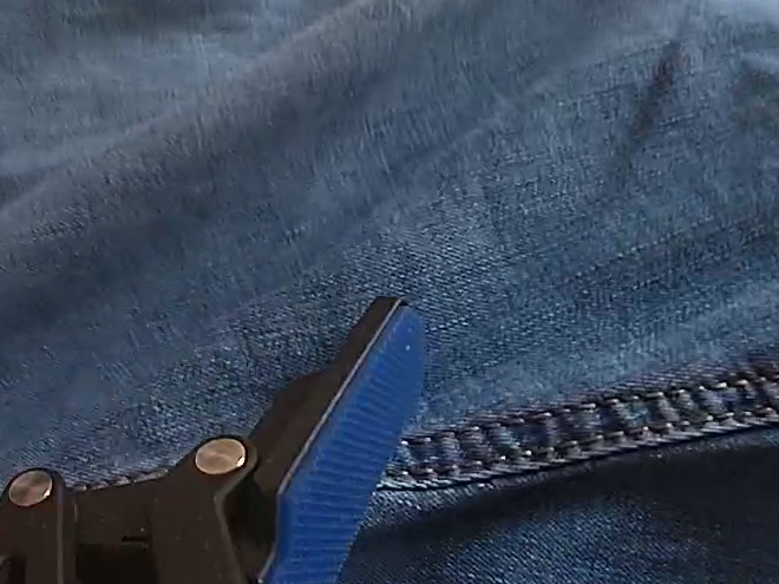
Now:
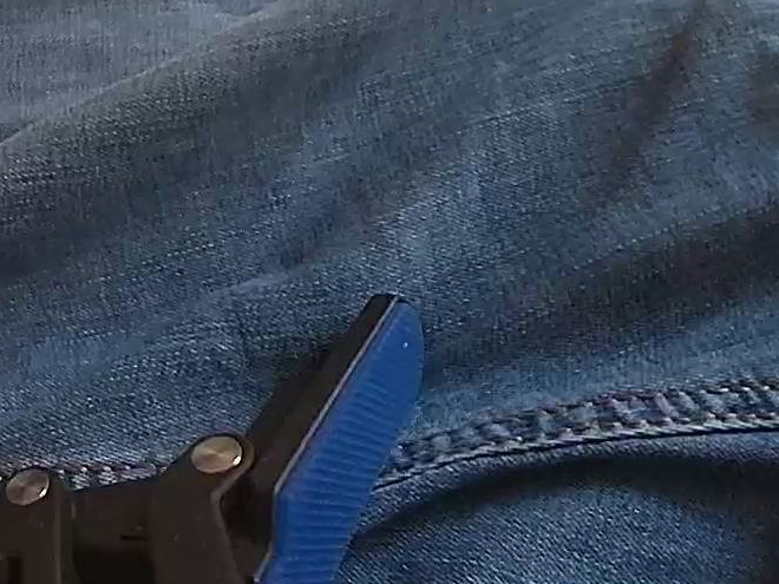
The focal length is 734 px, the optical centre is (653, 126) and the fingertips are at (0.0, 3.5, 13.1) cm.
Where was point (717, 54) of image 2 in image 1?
[702, 72]
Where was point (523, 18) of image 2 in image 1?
[516, 49]
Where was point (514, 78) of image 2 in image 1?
[510, 102]
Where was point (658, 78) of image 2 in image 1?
[648, 89]
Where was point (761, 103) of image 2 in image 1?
[745, 116]
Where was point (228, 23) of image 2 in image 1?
[236, 65]
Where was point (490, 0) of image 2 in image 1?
[484, 32]
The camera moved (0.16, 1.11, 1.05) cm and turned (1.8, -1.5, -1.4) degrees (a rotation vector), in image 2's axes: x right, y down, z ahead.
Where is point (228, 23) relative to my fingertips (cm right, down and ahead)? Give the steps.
In image 1: (236, 65)
Lens distortion: too large to triangulate
Depth by eye ≈ 14.5 cm
Right of the camera ≈ -9.6 cm
Down from the camera ≈ -2.4 cm
Offset = (right, down, depth) − fingertips = (-9.6, -2.4, 14.5) − (0.0, 3.5, 13.1) = (-9.6, -5.9, 1.4) cm
If I closed now, would that point be between the fingertips? no
